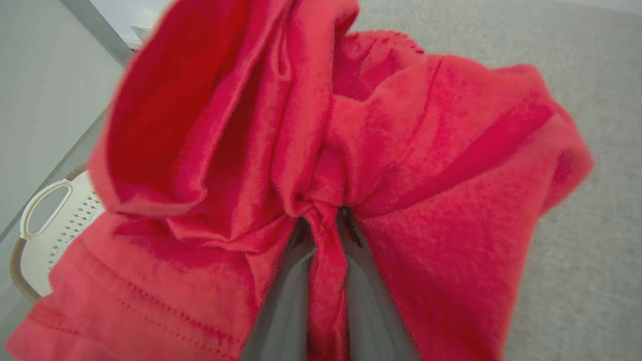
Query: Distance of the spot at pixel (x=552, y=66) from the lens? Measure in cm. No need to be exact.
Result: 12 centimeters.
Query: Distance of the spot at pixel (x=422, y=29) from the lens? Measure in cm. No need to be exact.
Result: 15 centimeters.
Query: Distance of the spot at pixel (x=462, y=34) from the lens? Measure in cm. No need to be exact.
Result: 14 centimeters.
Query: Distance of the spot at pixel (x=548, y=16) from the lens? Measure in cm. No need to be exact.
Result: 14 centimeters.
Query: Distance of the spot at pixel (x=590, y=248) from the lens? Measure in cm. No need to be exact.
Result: 8 centimeters.
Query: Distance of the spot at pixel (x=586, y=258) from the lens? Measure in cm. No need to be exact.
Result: 8 centimeters.
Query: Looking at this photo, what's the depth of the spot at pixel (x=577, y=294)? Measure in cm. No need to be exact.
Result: 7 centimeters.
